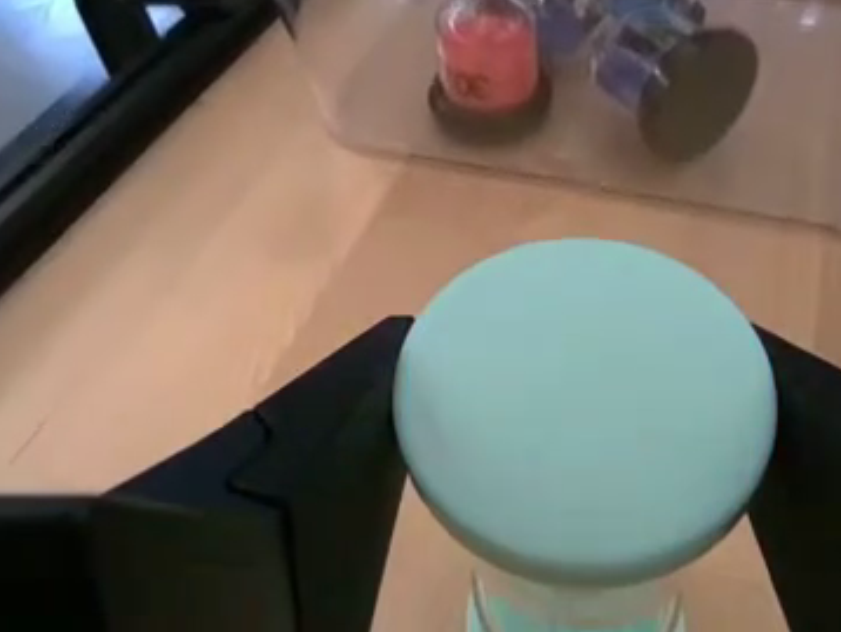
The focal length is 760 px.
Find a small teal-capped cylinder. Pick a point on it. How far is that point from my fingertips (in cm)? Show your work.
Where the fingertips would meet: at (563, 352), depth ≈ 11.0 cm
Small teal-capped cylinder: at (581, 405), depth ≈ 8.6 cm
Ahead = object depth - fingertip depth = 8.6 - 11.0 = -2.4 cm
Right of the fingertips ≈ 0.0 cm
Down from the fingertips ≈ 0.2 cm
Total distance = √(ahead² + right² + down²) = √((-2.4)² + 0.0² + 0.2²) = 2.4 cm
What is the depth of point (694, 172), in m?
0.238
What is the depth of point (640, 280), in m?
0.099
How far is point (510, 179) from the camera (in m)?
0.265
